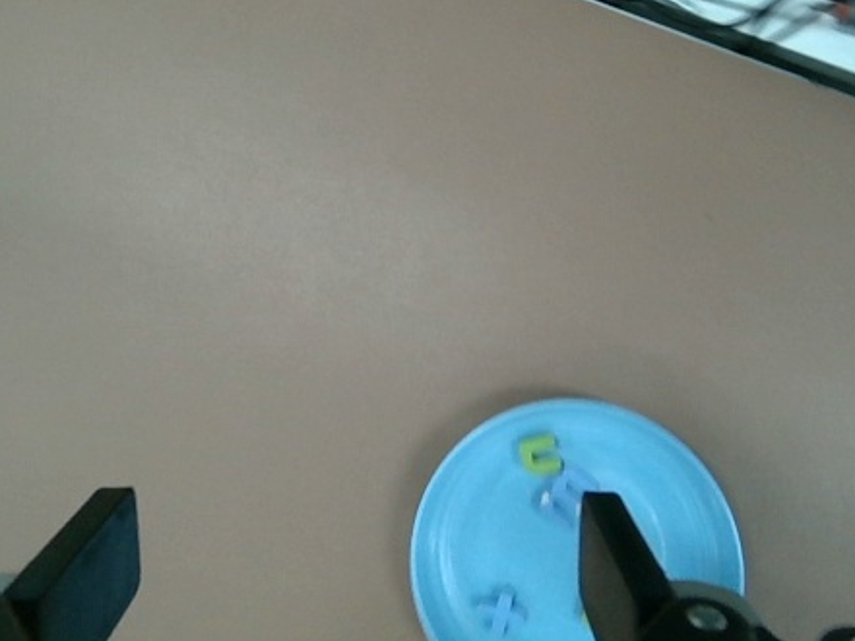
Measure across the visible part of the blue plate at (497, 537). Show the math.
Real size ≈ 19.7 cm
Opposite edges: (421, 620), (696, 458)
Size in pixels = √((696 − 421)² + (620 − 458)²) = 319 px
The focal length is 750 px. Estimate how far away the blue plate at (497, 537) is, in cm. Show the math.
Distance from the camera = focal length × real size ÷ size in pixels = 750 × 19.7 ÷ 319 = 46.3 cm
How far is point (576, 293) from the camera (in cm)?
49.7
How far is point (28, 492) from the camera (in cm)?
53.0
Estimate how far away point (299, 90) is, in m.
0.54
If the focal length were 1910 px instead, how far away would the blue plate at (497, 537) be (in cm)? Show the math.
Distance from the camera = focal length × real size ÷ size in pixels = 1910 × 19.7 ÷ 319 = 118.0 cm
